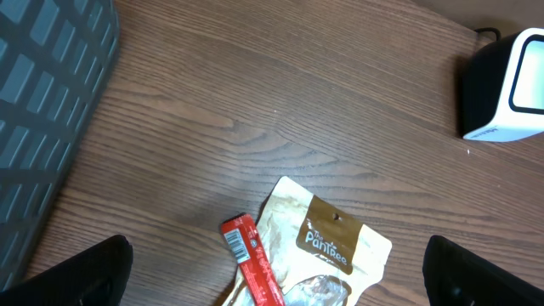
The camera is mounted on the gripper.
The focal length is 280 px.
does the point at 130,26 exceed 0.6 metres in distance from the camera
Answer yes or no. No
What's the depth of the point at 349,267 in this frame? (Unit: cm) 29.0 centimetres
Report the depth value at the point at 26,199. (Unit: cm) 19.6 centimetres
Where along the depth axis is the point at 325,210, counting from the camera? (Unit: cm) 31.3 centimetres
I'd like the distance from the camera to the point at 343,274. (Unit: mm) 284 millimetres
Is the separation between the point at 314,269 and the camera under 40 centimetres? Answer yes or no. Yes
